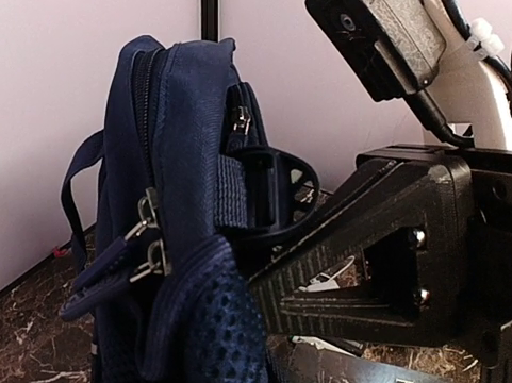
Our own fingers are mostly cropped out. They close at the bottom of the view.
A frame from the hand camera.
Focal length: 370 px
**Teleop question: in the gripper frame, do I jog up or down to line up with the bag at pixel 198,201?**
up

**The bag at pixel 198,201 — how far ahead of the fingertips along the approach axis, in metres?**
approximately 0.026 metres

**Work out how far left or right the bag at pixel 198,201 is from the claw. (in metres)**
left 0.006 metres

